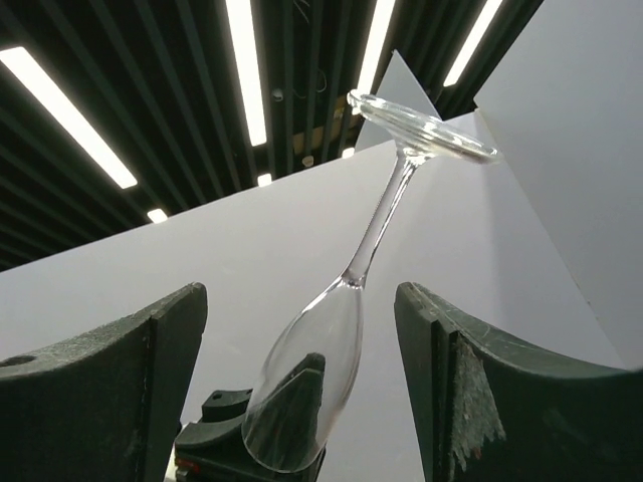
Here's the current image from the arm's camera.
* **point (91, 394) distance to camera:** 3 inches
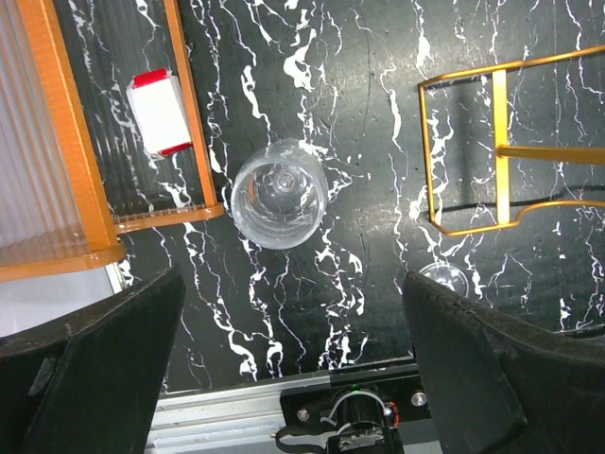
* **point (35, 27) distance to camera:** 9 inches
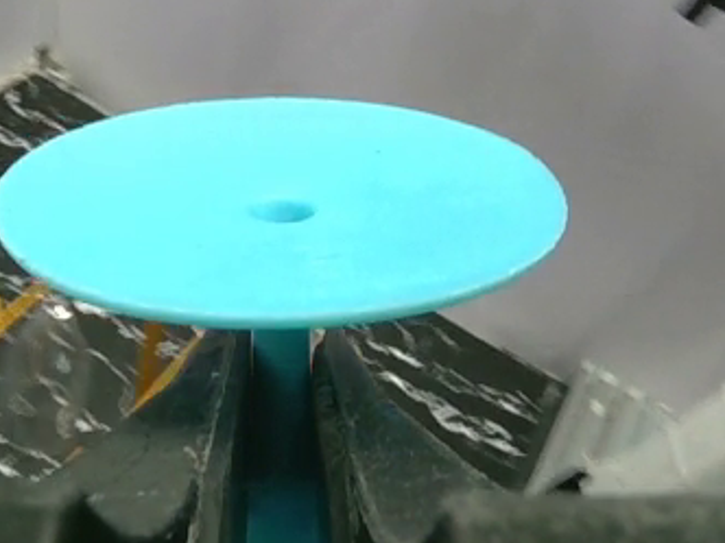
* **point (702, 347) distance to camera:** 34 inches
